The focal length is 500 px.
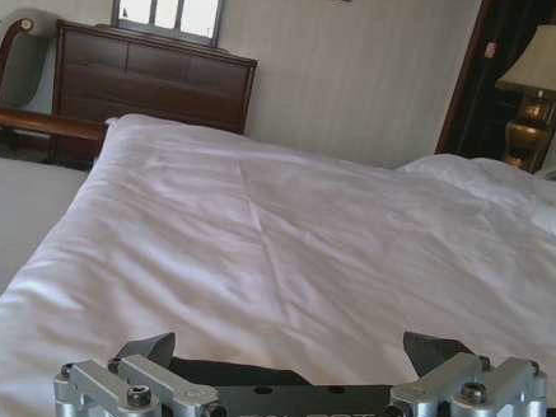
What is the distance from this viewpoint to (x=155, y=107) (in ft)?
9.867

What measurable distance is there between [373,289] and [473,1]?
3.577m

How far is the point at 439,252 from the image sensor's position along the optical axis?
90.7 cm

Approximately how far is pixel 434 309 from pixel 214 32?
303.6 centimetres

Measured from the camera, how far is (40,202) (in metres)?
1.189

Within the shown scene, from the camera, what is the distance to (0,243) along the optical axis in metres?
0.947

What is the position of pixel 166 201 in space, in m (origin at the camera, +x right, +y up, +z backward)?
(-0.199, 0.012, -0.891)

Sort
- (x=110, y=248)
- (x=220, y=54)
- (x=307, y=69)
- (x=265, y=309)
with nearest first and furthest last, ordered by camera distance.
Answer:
(x=265, y=309)
(x=110, y=248)
(x=220, y=54)
(x=307, y=69)

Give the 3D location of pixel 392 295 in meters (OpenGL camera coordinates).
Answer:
(0.155, -0.119, -0.682)

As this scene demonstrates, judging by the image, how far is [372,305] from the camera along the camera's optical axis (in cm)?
63.5

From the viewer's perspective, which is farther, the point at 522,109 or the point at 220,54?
the point at 220,54

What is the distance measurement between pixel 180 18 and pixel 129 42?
559mm

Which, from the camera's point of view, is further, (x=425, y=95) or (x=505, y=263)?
(x=425, y=95)

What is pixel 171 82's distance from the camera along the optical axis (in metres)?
2.986

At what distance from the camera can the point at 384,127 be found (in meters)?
3.802

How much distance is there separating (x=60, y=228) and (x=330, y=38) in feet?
10.417

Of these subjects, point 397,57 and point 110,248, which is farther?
point 397,57

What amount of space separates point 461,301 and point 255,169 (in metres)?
0.608

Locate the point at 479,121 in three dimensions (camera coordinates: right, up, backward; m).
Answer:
(1.465, 0.633, -3.726)

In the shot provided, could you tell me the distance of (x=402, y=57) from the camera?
12.049 feet

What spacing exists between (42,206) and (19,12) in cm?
189.3

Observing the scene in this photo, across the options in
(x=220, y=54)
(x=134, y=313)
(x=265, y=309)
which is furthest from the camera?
(x=220, y=54)

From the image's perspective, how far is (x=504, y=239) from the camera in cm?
103.8
